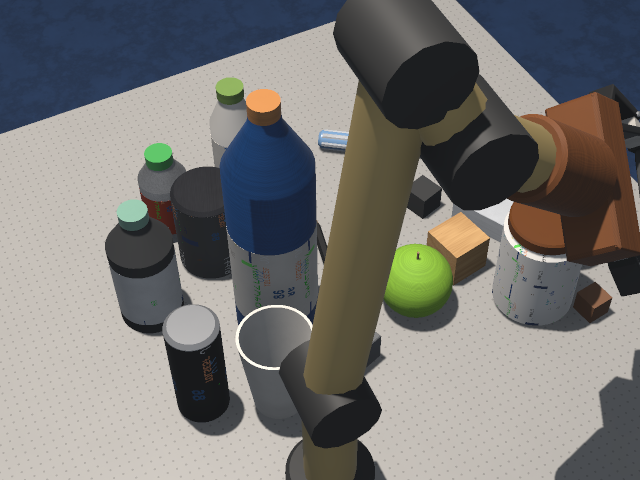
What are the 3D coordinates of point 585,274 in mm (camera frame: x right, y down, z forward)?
(295, 38, 1189)

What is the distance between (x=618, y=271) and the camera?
824mm

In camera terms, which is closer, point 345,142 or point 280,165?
point 280,165

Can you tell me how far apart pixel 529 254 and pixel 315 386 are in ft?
1.013

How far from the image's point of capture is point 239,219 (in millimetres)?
984

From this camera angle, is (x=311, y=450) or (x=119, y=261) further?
(x=119, y=261)

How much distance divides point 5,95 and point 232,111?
4.329 feet

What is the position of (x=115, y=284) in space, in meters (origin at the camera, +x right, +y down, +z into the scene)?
(-0.211, 0.046, 1.101)

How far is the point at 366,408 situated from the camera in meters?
0.872

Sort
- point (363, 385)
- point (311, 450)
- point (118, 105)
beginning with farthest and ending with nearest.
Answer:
1. point (118, 105)
2. point (311, 450)
3. point (363, 385)

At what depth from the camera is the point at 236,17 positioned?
249.5 cm

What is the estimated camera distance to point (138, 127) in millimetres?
1351

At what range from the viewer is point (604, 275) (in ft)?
3.898

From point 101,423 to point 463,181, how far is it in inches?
21.90

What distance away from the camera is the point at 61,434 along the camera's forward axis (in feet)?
3.490

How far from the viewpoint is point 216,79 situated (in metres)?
1.409

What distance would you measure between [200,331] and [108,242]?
161mm
